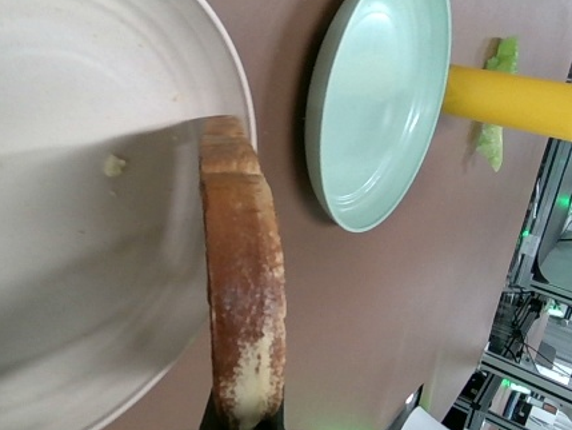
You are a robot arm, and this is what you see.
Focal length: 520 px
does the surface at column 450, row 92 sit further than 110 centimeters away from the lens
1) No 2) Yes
1)
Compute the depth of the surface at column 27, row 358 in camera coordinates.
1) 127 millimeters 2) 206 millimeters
2)
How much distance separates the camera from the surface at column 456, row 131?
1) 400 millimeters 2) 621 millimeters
2)
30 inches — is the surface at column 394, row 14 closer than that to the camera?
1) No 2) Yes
2)
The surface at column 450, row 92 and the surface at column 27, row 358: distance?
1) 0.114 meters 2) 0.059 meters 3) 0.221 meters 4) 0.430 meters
4)
